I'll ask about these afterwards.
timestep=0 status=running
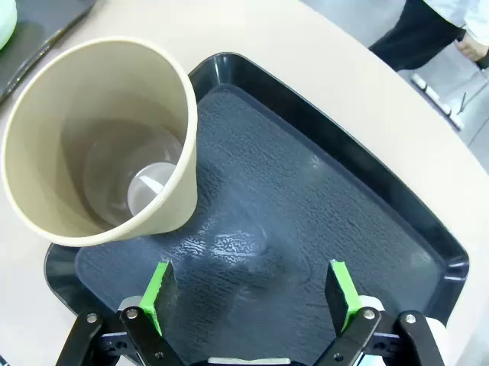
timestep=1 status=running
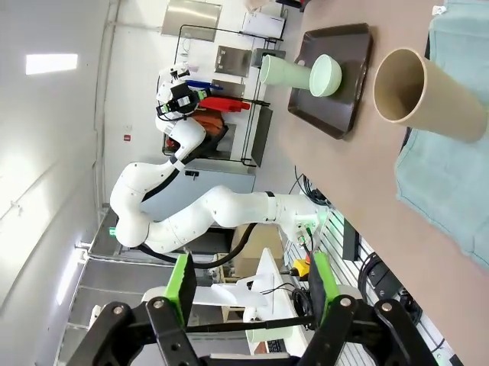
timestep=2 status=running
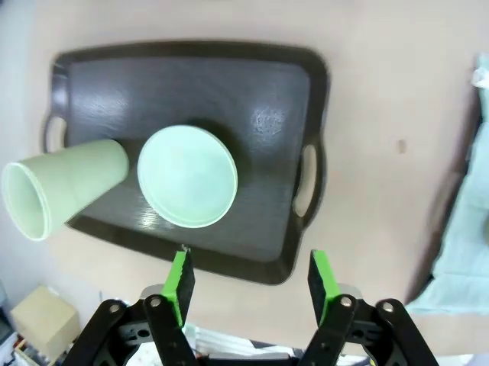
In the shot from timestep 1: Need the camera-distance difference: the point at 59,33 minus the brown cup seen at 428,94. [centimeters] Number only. 199.4
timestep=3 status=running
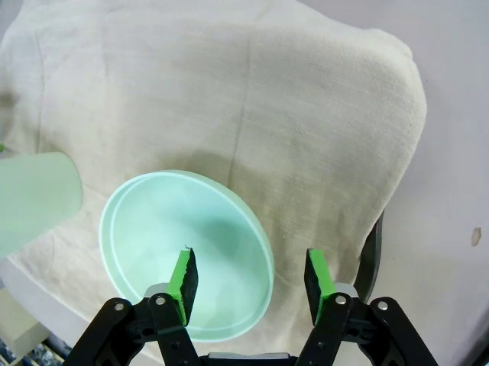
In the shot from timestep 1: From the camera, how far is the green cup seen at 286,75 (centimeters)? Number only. 72.9
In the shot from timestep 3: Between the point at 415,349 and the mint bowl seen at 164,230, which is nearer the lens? point at 415,349
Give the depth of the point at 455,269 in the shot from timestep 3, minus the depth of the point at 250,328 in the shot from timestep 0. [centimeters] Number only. -6.8
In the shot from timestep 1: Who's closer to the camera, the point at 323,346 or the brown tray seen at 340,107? point at 323,346
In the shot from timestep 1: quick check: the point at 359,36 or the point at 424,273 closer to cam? point at 424,273
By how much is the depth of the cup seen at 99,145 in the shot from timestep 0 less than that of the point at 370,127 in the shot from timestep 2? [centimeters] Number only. 11.8
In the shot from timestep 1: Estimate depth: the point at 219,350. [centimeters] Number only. 276.3
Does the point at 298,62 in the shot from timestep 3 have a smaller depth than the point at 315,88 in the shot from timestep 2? yep
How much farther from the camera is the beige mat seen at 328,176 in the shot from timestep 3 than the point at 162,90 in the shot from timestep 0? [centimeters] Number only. 4.2
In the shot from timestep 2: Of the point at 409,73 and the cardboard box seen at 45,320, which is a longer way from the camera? cardboard box seen at 45,320
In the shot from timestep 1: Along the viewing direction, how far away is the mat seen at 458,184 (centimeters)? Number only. 31.1
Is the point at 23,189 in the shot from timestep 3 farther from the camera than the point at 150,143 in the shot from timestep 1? nope
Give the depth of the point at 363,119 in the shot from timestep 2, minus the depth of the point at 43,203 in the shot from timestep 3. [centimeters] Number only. 10.2
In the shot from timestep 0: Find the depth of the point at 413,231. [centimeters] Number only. 27.7
